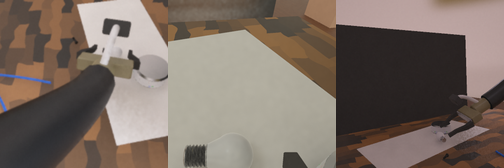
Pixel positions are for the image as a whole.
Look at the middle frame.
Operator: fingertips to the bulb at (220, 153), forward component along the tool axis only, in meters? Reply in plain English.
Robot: To be level with the bulb at (220, 153), the gripper must still advance 0.012 m.
